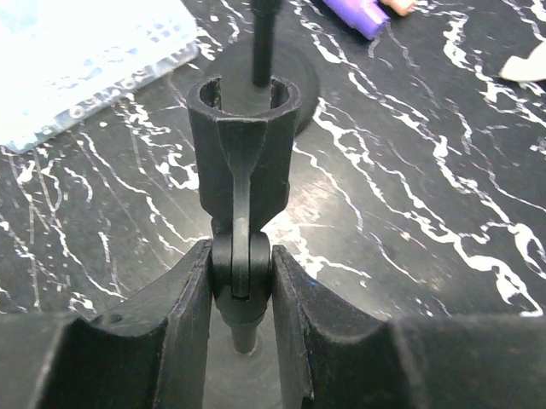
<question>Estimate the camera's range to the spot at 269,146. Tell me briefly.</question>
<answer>Maybe 11.3 centimeters.</answer>
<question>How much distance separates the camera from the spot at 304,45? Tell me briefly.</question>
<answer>I'd estimate 36.9 centimeters.</answer>
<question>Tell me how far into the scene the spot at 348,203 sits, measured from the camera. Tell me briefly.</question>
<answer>Its depth is about 32.9 centimeters.</answer>
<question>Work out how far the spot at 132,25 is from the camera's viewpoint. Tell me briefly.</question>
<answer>I'd say 33.0 centimeters.</answer>
